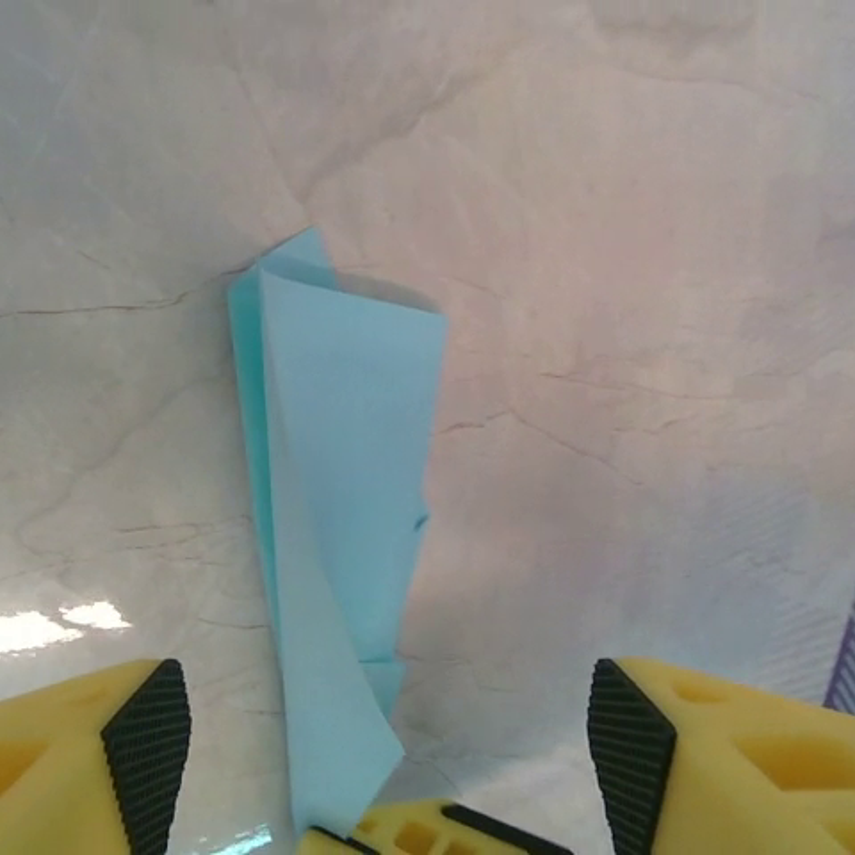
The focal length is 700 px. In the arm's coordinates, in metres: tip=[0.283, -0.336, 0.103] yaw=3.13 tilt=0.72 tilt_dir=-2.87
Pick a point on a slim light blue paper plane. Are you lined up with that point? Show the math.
Slim light blue paper plane: at (341, 517)
Where the gripper would land, going straight down: (144, 515)
Error right in the picture ≈ 0.052 m
Error up in the picture ≈ -0.014 m
Picture right, in the arm's axes = (cos(yaw), sin(yaw)) = (cos(3.13), sin(3.13)) = (-1.000, 0.012)
Picture up, in the arm's axes = (-sin(yaw), cos(yaw)) = (-0.012, -1.000)
Move = error right · picture right + error up · picture up = 0.052 · (-1.000, 0.012) + (-0.014) · (-0.012, -1.000) = (-0.052, 0.015) m
Target = tip + move = (0.283, -0.336) + (-0.052, 0.015) = (0.231, -0.321) m
Distance to move = √((-0.052)² + 0.015²) = 0.054 m
Lined up (within 0.02 m)? 0.054 ≥ 0.02, so no
